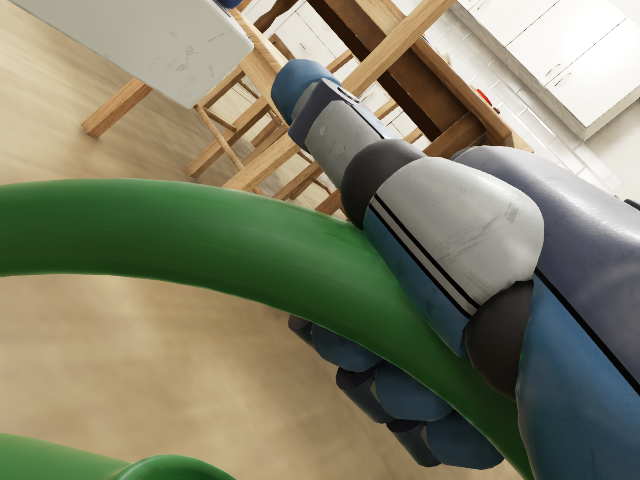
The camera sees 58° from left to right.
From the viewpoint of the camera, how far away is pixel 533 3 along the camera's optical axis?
157.24 inches

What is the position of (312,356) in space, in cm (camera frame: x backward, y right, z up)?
(-157.1, -2.0, -31.5)

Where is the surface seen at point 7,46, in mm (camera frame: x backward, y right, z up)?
(-1348, -726, 450)

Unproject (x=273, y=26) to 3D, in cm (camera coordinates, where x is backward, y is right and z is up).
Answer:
(-440.7, -35.3, 162.2)

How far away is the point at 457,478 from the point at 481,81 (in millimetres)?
3269

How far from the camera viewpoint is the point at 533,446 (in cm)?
7.1

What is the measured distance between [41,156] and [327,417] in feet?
2.773

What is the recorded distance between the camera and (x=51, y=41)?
5.268 feet

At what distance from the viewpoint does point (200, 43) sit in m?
0.251

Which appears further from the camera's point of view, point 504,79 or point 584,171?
point 504,79

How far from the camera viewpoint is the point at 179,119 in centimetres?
212.8

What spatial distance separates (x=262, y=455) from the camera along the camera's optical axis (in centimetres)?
103.5

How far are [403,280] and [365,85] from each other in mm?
1133

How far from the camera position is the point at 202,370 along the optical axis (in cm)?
106.7

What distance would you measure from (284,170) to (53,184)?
120.79 inches

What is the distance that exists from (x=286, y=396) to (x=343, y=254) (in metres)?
1.229

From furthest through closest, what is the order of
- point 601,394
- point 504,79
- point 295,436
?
point 504,79 → point 295,436 → point 601,394

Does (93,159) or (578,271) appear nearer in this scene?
(578,271)

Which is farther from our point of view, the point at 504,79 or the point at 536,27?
the point at 504,79

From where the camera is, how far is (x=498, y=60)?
14.256 feet

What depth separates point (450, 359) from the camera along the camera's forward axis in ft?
0.311

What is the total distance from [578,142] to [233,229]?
173.97 inches

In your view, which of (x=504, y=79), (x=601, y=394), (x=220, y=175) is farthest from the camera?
(x=504, y=79)
